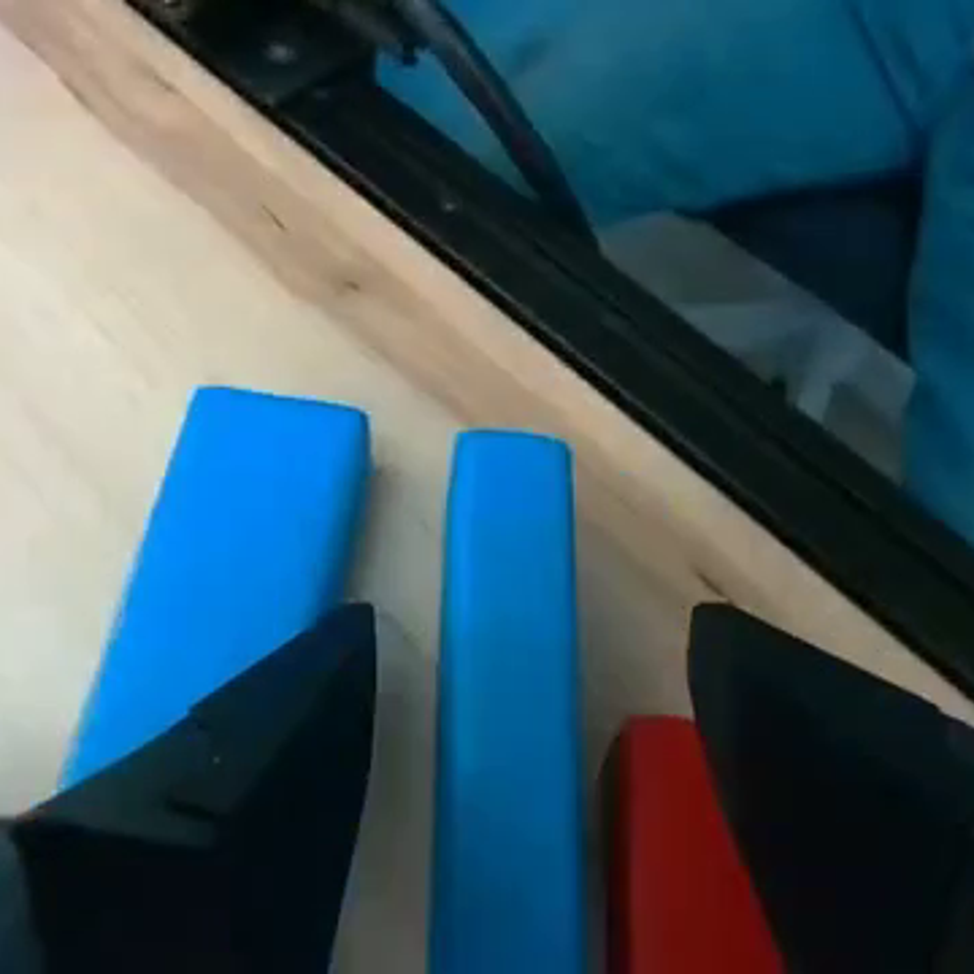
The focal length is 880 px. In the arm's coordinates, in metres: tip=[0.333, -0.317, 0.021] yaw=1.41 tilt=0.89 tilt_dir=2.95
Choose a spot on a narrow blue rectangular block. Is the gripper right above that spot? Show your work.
Narrow blue rectangular block: pixel (507, 688)
Going straight down, the gripper lands at: (535, 648)
Error right in the picture ≈ -0.005 m
Error up in the picture ≈ -0.008 m
Picture right, in the arm's axes = (cos(yaw), sin(yaw)) = (cos(1.41), sin(1.41)) = (0.160, 0.987)
Picture up, in the arm's axes = (-sin(yaw), cos(yaw)) = (-0.987, 0.160)
Move = error right * picture right + error up * picture up = -0.005 * (0.160, 0.987) + (-0.008) * (-0.987, 0.160) = (0.007, -0.006) m
Goal = tip + move = (0.333, -0.317) + (0.007, -0.006) = (0.340, -0.323) m
Length of the move = sqrt(0.007^2 + (-0.006)^2) = 0.009 m
Lined up (within 0.02 m)? 0.009 < 0.02, so yes
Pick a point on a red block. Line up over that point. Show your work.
Red block: pixel (677, 853)
Going straight down, the gripper lands at: (535, 648)
Error right in the picture ≈ 0.013 m
Error up in the picture ≈ -0.025 m
Picture right, in the arm's axes = (cos(yaw), sin(yaw)) = (cos(1.41), sin(1.41)) = (0.160, 0.987)
Picture up, in the arm's axes = (-sin(yaw), cos(yaw)) = (-0.987, 0.160)
Move = error right * picture right + error up * picture up = 0.013 * (0.160, 0.987) + (-0.025) * (-0.987, 0.160) = (0.027, 0.009) m
Goal = tip + move = (0.333, -0.317) + (0.027, 0.009) = (0.360, -0.308) m
Length of the move = sqrt(0.027^2 + 0.009^2) = 0.028 m
Already lined up (within 0.02 m)? 0.028 >= 0.02, so no
